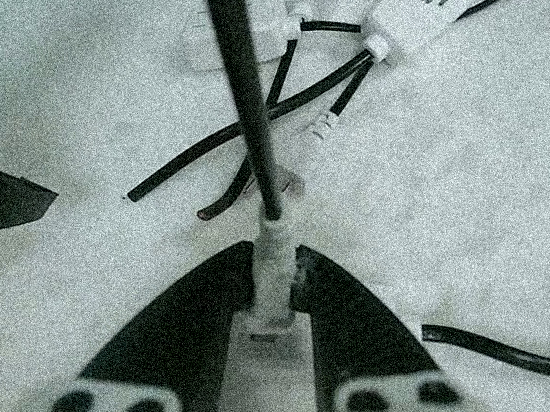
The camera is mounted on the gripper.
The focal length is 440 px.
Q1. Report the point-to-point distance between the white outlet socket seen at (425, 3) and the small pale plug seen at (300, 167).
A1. I get 9.5 cm.

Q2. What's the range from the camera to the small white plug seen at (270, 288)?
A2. About 12.3 cm.

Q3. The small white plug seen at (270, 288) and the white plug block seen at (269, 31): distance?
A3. It's about 12.6 cm.

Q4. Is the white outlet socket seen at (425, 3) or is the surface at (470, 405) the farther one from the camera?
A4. The white outlet socket seen at (425, 3), it's more distant.

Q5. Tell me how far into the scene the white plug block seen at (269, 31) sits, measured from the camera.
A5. Its depth is about 19.7 cm.

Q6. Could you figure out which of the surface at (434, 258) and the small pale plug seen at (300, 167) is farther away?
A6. The more distant is the small pale plug seen at (300, 167).

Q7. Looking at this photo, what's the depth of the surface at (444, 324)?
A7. Close to 14.2 cm.

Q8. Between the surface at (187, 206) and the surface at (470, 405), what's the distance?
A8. 13.3 cm

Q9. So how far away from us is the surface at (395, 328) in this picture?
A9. It's roughly 9.6 cm from the lens.

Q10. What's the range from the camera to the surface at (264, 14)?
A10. Maybe 20.0 cm.

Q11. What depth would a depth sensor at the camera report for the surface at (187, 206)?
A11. 18.2 cm, roughly.

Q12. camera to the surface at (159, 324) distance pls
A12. Around 9.9 cm.

